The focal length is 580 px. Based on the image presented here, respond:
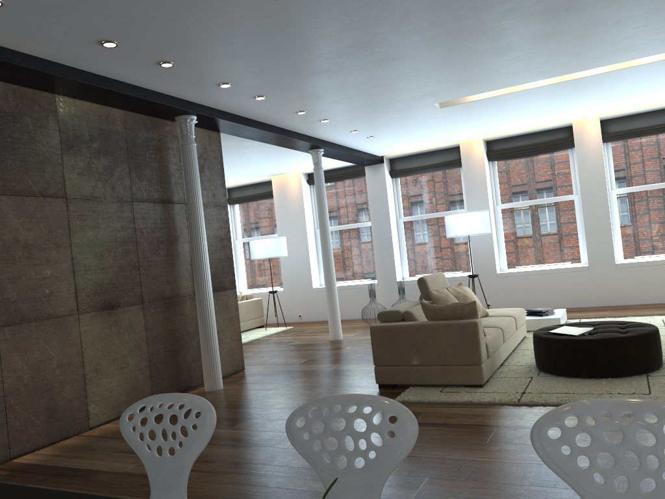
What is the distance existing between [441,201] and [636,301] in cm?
361

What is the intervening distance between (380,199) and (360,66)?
5521 millimetres

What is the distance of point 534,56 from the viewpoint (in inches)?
222

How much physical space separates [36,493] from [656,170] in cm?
982

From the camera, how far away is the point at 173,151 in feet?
20.5

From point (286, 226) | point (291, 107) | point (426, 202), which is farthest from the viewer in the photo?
point (286, 226)

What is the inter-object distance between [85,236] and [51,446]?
1.75 meters

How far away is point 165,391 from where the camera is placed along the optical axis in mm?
5777

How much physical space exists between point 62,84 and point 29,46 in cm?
57

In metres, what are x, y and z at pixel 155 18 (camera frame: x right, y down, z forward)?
(-1.20, -1.57, 3.91)

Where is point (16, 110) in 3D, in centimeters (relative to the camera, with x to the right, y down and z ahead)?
(-254, -111, 462)

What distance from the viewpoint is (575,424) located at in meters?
3.77

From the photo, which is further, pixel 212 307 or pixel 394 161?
pixel 394 161

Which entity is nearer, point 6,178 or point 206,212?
point 6,178

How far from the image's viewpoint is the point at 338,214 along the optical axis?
11.6 m

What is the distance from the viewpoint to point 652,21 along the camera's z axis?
5013mm

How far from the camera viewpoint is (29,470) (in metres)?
4.04

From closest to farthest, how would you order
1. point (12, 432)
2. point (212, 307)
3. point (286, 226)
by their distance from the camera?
point (12, 432) < point (212, 307) < point (286, 226)

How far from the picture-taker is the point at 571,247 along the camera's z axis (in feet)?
31.7

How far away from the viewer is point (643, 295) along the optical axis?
29.3 feet

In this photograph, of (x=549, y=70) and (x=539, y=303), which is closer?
(x=549, y=70)

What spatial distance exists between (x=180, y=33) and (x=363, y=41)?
1481mm

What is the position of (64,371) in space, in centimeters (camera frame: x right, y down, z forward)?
(-222, 101, 478)
